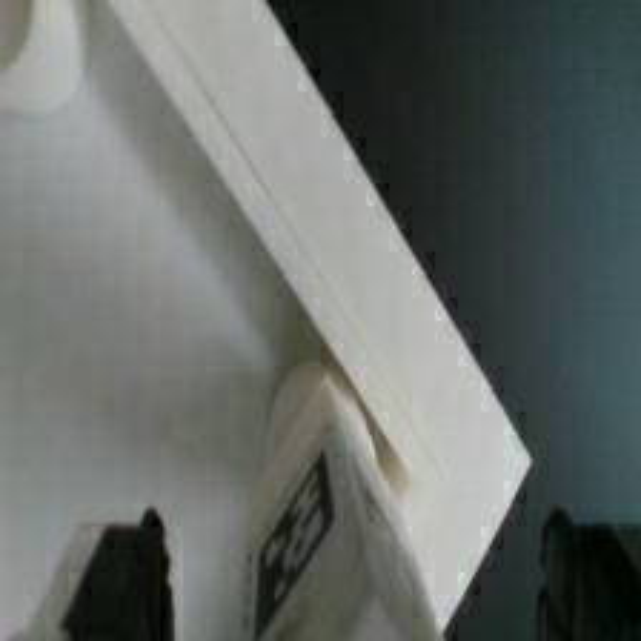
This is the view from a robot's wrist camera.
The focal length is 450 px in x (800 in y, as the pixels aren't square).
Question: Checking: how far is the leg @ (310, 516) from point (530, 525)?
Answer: approximately 116 millimeters

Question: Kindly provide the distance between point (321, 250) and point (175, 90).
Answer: approximately 43 millimeters

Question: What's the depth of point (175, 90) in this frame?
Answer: approximately 114 millimeters

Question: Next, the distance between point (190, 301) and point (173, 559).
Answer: approximately 50 millimeters

